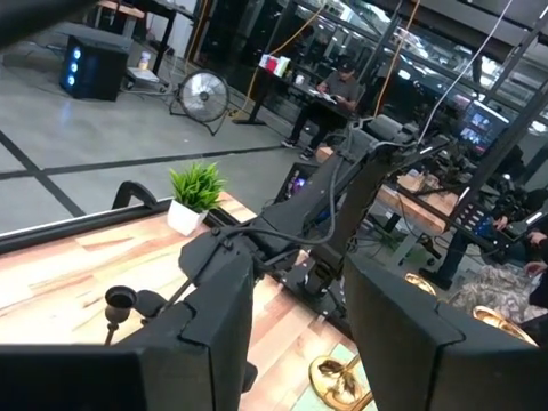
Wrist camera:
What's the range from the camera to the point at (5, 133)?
Roughly 2.64 meters from the viewpoint.
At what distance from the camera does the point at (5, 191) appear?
Maybe 2.13 meters.
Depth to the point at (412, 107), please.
About 4.44 meters.
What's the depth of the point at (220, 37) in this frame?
The depth is 5.23 meters.
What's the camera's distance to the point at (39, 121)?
Looks like 3.03 meters.
